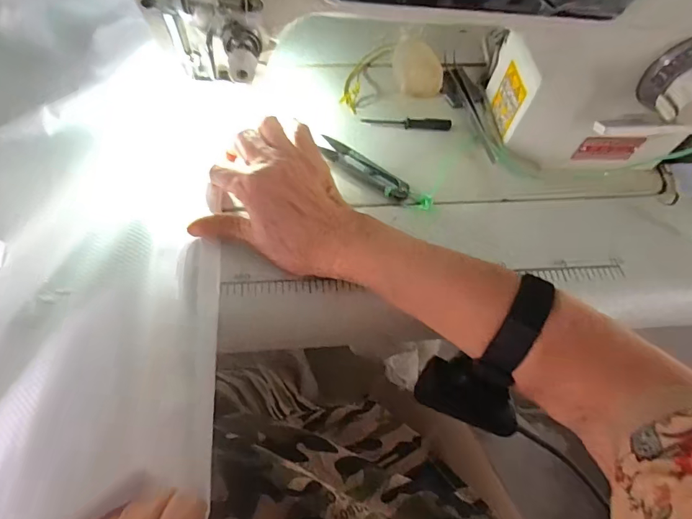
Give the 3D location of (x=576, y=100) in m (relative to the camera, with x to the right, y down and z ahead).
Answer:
(0.175, -0.122, 0.343)

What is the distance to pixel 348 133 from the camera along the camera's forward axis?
40.0 centimetres

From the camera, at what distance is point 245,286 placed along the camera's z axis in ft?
1.056

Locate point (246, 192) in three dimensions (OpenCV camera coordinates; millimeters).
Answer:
(-71, -47, 307)

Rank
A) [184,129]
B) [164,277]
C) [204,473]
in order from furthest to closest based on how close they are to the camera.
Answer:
[184,129] > [164,277] > [204,473]

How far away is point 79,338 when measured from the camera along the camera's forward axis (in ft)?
0.861

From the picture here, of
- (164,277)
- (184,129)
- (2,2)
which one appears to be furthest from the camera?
(2,2)

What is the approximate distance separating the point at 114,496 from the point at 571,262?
1.144ft

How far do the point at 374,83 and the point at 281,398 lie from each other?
472 millimetres

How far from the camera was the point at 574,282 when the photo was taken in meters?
0.347

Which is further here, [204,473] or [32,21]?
[32,21]

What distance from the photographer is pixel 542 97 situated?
0.351 meters

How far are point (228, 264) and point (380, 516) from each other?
251 millimetres

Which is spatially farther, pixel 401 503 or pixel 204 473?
pixel 401 503

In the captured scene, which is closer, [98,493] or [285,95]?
[98,493]

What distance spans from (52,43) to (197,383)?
35.1 centimetres

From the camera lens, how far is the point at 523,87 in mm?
365

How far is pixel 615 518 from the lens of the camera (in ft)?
0.768

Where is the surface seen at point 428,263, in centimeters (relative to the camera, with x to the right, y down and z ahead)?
(5.4, 0.3, 29.2)

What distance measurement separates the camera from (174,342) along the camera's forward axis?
0.940 ft

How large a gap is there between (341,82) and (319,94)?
3.5 centimetres

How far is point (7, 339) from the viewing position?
0.903ft

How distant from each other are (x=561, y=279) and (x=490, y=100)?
0.604ft
